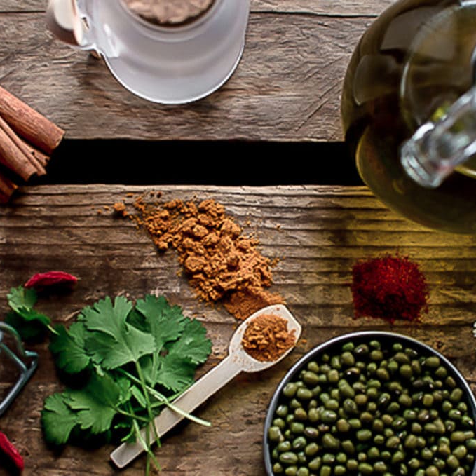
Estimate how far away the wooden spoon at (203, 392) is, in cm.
44.5
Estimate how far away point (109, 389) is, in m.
0.444
